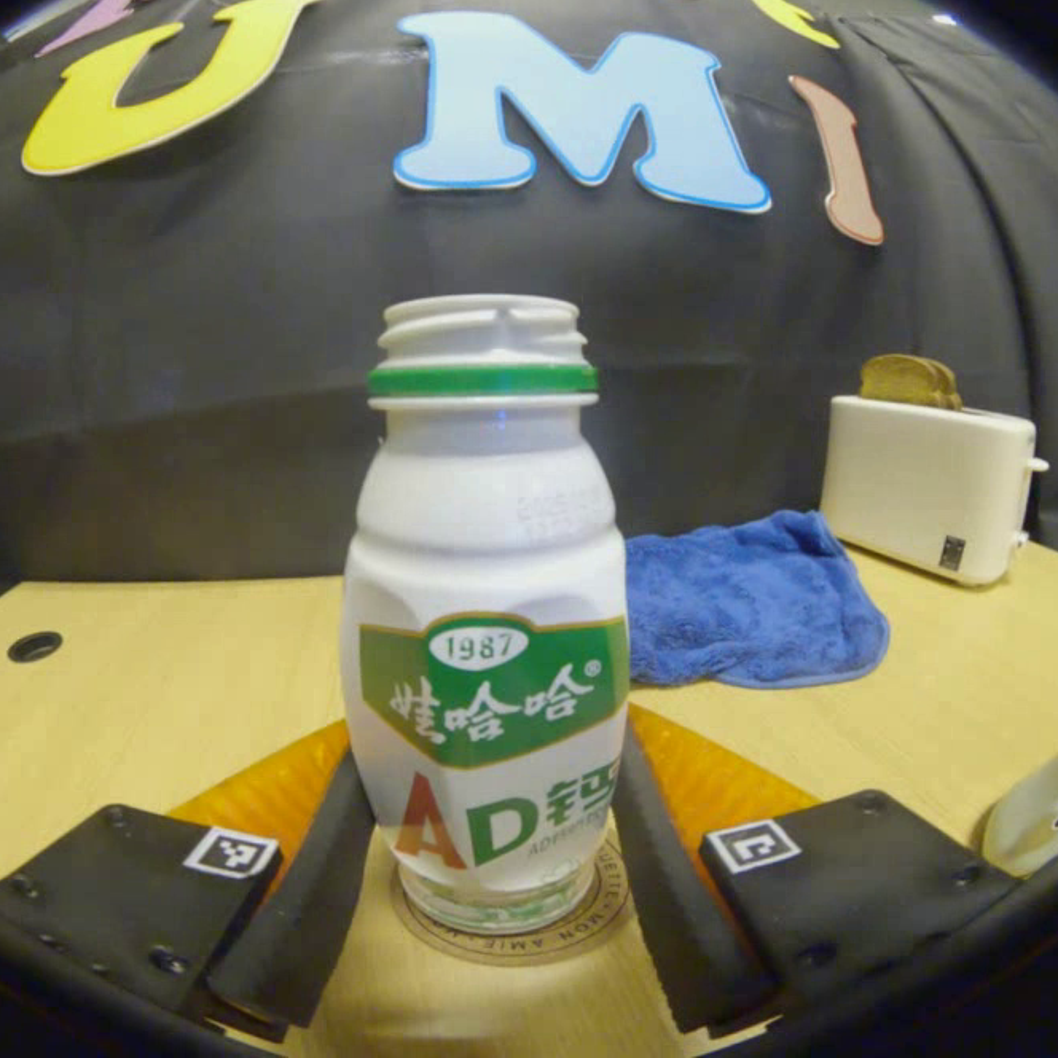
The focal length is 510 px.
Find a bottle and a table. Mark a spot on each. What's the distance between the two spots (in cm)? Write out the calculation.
Bottle: at (486, 611), depth ≈ 7.4 cm
Table: at (128, 693), depth ≈ 25.0 cm
Offset in the image plane ≈ 26.7 cm
Depth offset = 25.0 - 7.4 = 17.6 cm
Distance = √(offset in the image plane² + depth offset²) = √(26.7² + 17.6²) = 32.0 cm
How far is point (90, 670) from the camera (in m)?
0.268
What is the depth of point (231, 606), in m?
0.389
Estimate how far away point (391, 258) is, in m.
0.367
